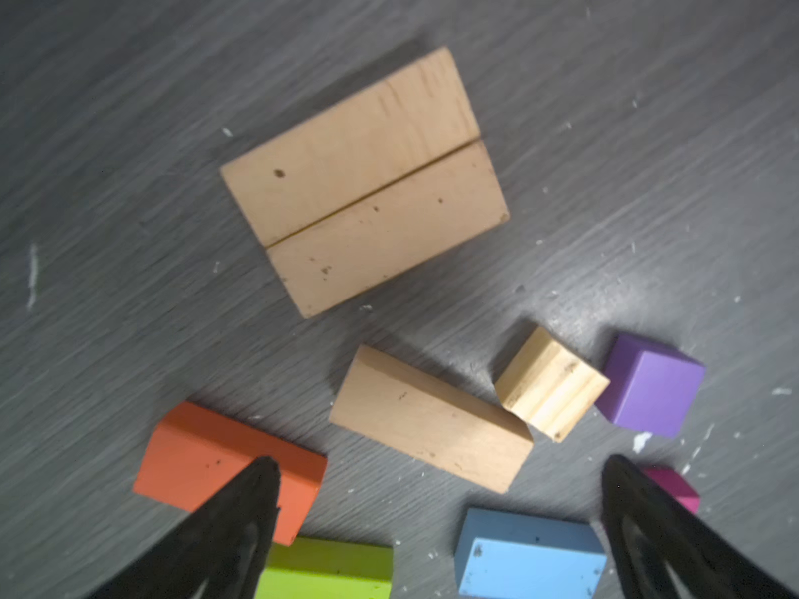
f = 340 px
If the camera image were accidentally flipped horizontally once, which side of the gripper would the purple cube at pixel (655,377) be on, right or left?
left
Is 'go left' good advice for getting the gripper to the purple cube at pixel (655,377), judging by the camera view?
no
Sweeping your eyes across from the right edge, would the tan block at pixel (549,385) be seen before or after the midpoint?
before
